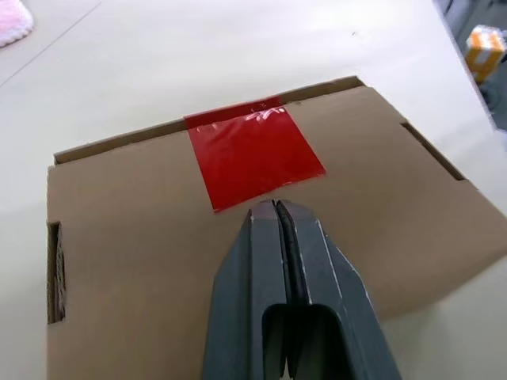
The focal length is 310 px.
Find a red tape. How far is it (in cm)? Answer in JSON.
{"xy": [251, 150], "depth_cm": 13.1}
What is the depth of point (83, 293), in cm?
9.5
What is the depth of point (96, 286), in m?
0.096
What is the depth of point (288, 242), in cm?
7.1
